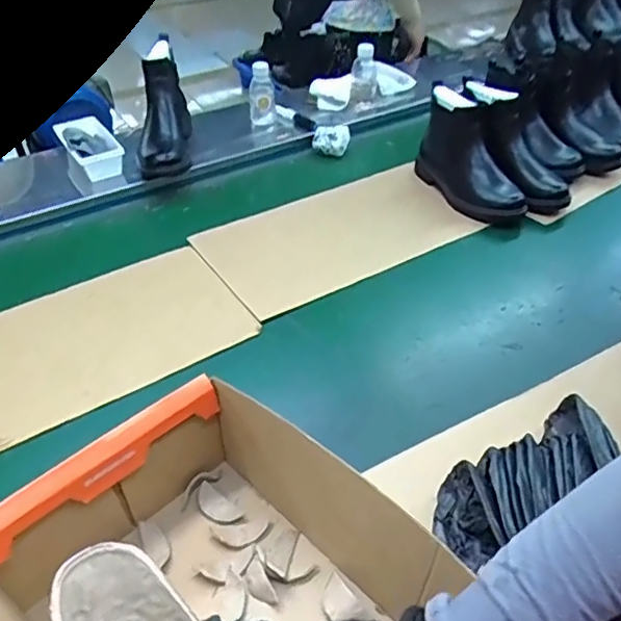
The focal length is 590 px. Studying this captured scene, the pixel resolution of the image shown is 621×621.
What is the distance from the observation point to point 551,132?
43.74 inches

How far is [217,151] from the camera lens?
1285mm

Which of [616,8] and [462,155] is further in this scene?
[616,8]

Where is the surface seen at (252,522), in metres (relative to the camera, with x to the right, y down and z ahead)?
(-0.048, 0.175, 0.484)

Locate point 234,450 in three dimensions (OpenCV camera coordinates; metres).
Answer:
(-0.065, 0.121, 0.506)

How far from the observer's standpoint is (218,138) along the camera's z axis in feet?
4.22

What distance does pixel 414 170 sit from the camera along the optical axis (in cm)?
109.7

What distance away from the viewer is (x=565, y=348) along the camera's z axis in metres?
0.78

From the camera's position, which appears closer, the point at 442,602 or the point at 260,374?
the point at 442,602

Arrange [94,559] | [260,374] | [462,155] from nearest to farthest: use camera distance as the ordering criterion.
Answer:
[94,559] < [260,374] < [462,155]

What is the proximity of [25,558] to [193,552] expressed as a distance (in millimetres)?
119

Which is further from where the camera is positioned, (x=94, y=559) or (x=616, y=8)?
(x=616, y=8)

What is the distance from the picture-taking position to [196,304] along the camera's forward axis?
86.6 centimetres

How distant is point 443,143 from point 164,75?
522 millimetres

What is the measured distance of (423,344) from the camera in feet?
2.61

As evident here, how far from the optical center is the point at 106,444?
0.43 metres

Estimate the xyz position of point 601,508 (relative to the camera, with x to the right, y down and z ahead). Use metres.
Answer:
(0.142, 0.096, 0.283)

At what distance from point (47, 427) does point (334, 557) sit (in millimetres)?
423

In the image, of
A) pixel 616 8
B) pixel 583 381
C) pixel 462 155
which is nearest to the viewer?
pixel 583 381

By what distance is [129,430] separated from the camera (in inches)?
17.10

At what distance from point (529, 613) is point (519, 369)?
1.724 feet

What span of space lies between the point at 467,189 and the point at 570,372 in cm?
45.3

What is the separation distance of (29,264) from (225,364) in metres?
0.46
